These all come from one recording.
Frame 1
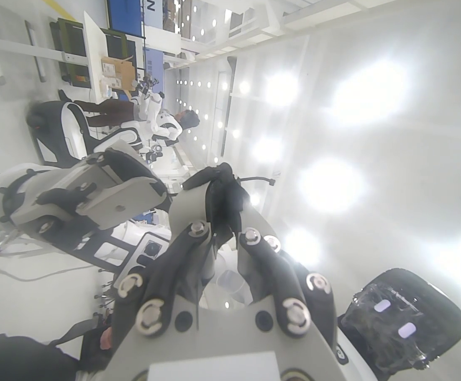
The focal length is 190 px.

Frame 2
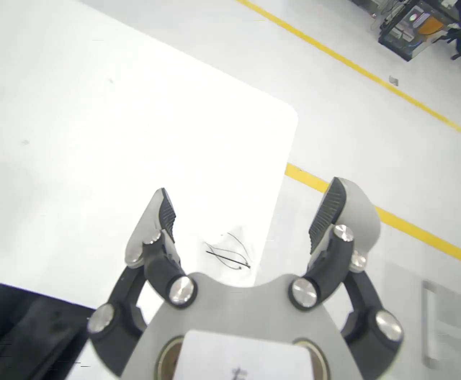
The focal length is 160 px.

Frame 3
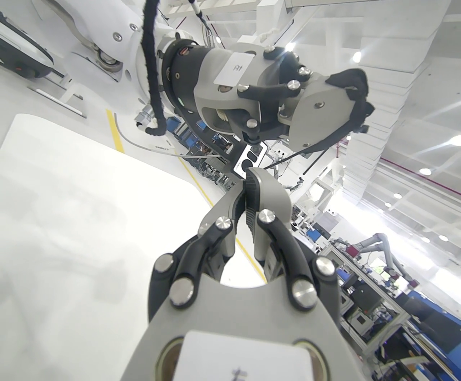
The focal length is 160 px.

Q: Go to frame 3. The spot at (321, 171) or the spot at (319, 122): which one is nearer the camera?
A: The spot at (319, 122)
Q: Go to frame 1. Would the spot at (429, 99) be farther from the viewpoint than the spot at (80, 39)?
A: Yes
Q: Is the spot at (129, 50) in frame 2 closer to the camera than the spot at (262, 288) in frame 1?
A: No
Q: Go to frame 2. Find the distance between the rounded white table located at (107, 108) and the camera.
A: 0.37 meters
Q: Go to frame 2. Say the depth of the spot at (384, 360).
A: 0.05 meters
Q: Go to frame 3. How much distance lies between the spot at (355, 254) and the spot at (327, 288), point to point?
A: 3.72 meters
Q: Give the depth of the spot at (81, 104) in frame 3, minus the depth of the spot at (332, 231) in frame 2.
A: 2.22 meters
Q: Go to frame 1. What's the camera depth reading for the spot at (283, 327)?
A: 0.06 meters
